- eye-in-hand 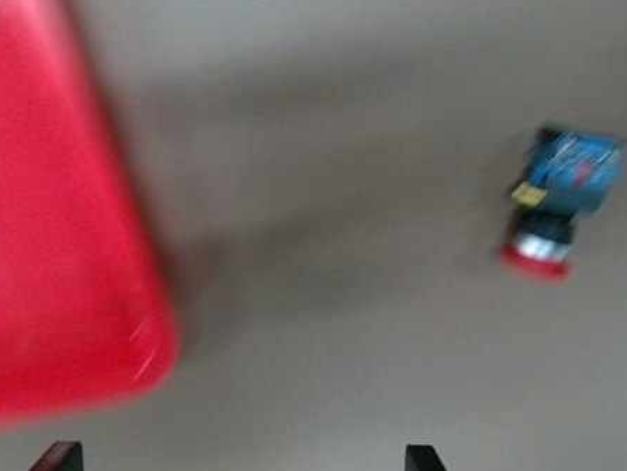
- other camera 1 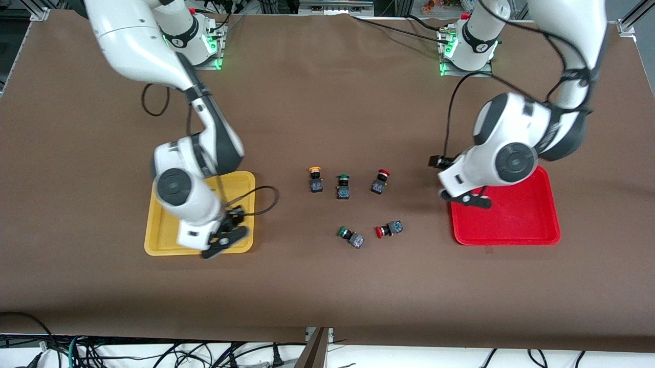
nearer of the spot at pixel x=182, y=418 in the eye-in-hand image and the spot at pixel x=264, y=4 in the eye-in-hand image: the spot at pixel x=264, y=4 in the eye-in-hand image
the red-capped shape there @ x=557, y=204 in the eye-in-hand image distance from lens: 29.8 cm
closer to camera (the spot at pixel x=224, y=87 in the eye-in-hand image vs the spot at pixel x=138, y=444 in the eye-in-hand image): the spot at pixel x=224, y=87 in the eye-in-hand image
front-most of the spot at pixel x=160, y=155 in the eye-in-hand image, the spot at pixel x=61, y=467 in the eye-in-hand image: the spot at pixel x=61, y=467 in the eye-in-hand image
